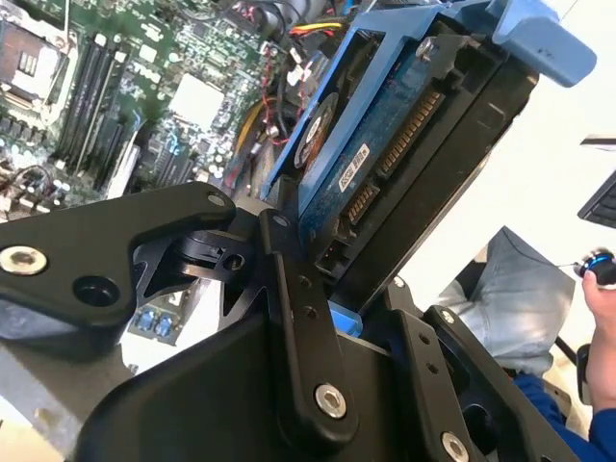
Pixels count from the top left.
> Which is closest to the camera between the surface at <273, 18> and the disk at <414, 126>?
the disk at <414, 126>
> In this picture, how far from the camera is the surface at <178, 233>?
~9.4 cm
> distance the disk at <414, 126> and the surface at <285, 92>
~29.0 cm
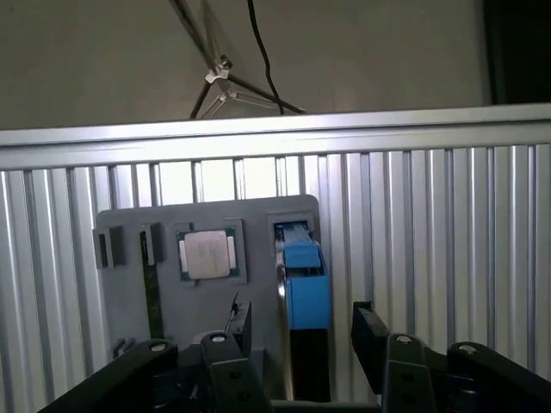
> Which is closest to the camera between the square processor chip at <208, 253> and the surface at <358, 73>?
the square processor chip at <208, 253>
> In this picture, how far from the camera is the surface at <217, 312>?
~31.9 cm
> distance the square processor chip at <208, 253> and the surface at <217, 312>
~6.0 cm
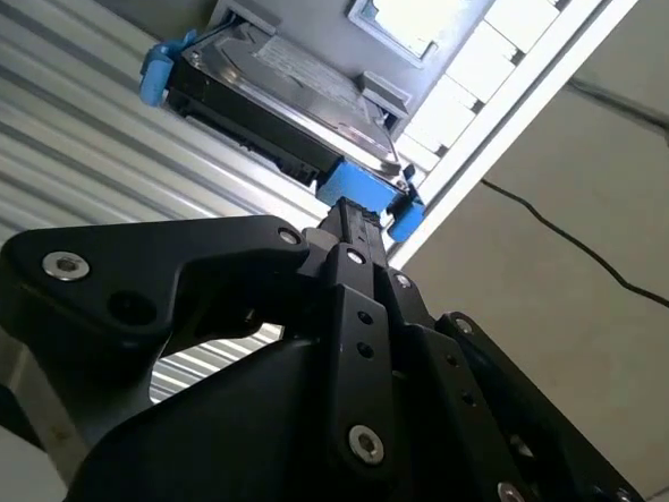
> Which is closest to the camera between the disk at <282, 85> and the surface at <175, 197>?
the disk at <282, 85>
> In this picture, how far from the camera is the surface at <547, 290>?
~144.7 cm
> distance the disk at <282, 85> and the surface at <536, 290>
~144.4 cm
